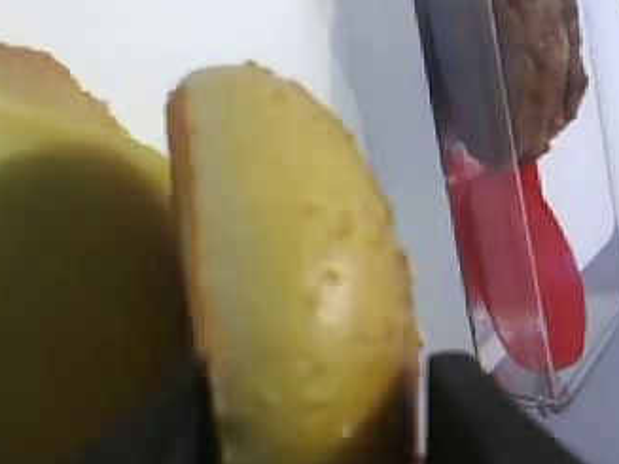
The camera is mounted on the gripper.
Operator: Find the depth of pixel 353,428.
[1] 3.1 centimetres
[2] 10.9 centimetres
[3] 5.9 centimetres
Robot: [2] 10.9 centimetres
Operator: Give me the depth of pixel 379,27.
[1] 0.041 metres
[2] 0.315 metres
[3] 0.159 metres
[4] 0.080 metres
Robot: [2] 0.315 metres
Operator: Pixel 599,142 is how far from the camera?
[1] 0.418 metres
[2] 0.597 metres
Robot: [1] 0.418 metres
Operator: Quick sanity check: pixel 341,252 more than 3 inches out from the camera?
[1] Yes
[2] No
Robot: [1] Yes
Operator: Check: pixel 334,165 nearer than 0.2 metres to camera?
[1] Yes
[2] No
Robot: [1] Yes
